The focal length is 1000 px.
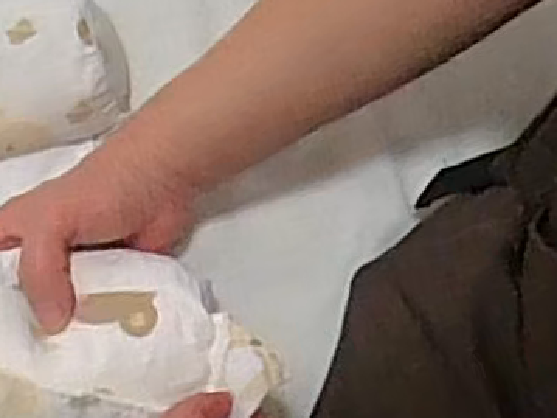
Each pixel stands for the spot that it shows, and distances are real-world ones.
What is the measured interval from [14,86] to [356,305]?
0.199 meters

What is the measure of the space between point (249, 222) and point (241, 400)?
0.139m

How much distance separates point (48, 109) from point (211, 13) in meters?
0.119

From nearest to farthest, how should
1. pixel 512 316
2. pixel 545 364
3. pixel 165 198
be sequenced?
pixel 545 364 < pixel 512 316 < pixel 165 198

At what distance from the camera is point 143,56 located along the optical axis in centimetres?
54.3

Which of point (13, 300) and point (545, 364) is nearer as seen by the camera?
point (545, 364)

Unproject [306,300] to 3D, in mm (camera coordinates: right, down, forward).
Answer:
(14, 47, 517)

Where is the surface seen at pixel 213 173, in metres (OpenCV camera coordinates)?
(-0.030, -0.017, 0.463)

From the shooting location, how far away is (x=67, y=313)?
0.433m

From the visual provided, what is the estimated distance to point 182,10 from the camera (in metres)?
0.564

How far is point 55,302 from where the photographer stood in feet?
1.411

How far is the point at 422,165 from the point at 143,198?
0.162 m

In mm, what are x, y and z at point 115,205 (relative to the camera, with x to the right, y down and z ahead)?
(-73, -1, 441)

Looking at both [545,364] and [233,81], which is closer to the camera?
[545,364]

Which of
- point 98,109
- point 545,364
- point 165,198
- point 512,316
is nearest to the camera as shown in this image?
point 545,364

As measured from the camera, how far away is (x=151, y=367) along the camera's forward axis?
1.411 ft

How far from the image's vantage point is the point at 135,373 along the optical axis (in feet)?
1.405

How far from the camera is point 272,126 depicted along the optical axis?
0.452 metres

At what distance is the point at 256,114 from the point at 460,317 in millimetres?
124

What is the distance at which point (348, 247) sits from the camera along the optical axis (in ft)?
1.724

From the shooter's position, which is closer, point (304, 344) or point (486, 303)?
point (486, 303)

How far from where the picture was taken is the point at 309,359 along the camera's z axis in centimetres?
50.7

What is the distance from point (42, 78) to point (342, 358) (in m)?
0.201
